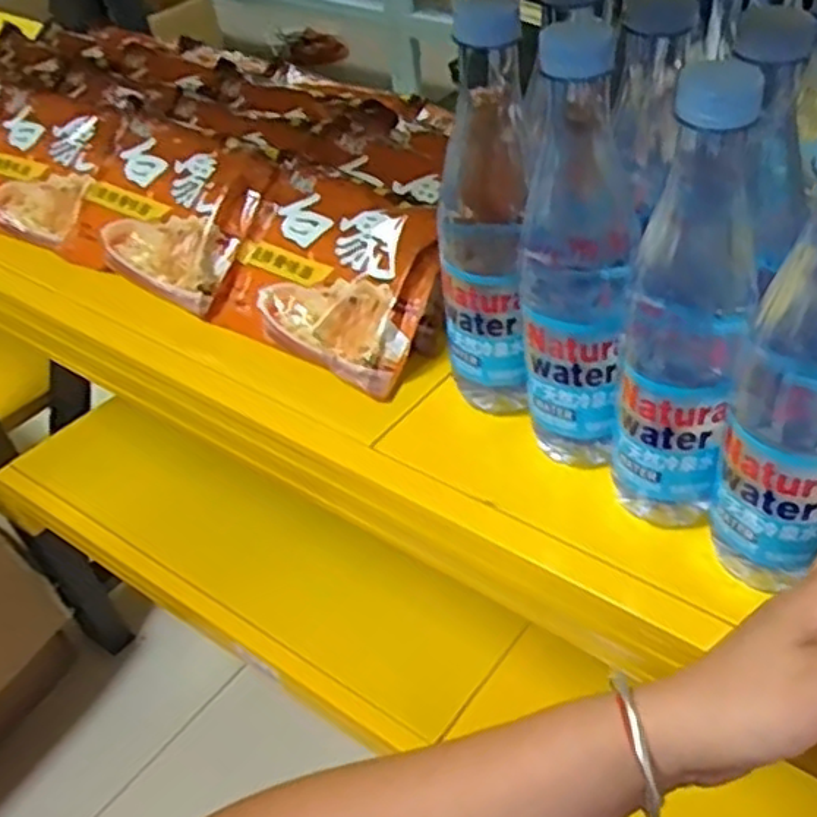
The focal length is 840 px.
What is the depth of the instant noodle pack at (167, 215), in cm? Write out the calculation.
Opposite edges: (203, 132), (137, 284)
True size ≈ 12.5 cm
Size in pixels = √((203 - 137)² + (284 - 132)²) = 166 px
Distance = focal length · true size / size in pixels = 840 · 12.5 / 166 = 63.3 cm
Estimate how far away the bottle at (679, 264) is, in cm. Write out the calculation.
Opposite edges: (737, 60), (650, 522)
True size ≈ 21.8 cm
Size in pixels = √((737 - 650)² + (522 - 60)²) = 470 px
Distance = focal length · true size / size in pixels = 840 · 21.8 / 470 = 39.0 cm
